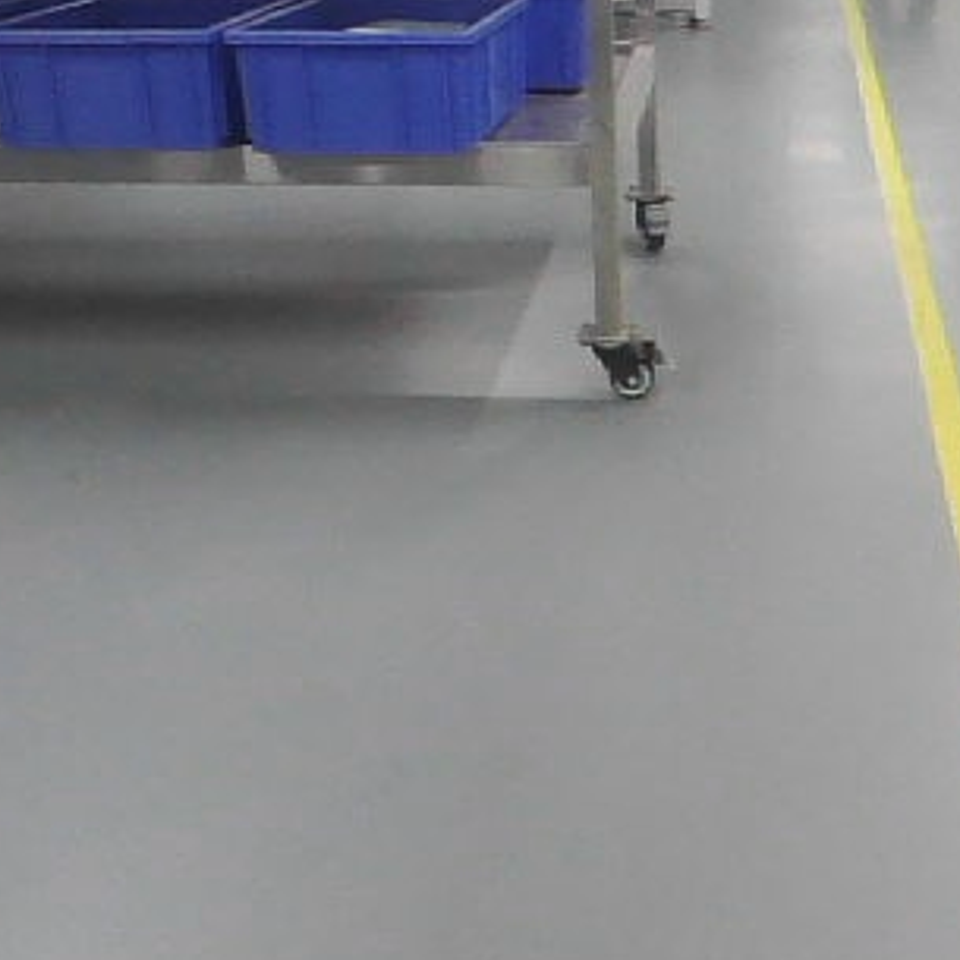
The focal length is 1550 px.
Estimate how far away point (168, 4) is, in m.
2.646
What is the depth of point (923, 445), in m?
2.210
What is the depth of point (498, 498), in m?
2.061
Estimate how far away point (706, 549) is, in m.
1.969
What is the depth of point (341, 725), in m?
1.632
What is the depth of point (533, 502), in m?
2.085
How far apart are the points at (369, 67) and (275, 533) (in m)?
0.652
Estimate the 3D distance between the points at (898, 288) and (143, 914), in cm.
184.4
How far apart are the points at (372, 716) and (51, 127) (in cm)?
115.1
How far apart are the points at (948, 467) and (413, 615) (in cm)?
76.4
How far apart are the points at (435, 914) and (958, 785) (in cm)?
52.9
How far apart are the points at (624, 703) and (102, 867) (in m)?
0.547
